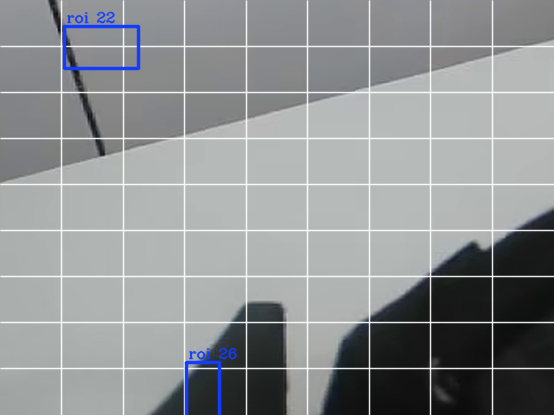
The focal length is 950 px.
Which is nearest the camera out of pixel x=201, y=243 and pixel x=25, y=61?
pixel x=201, y=243
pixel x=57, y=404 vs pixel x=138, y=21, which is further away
pixel x=138, y=21
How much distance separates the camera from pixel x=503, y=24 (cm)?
60.0
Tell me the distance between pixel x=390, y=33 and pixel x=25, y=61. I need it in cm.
21.2
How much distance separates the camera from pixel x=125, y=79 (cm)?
53.2
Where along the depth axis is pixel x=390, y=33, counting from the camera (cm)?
57.4
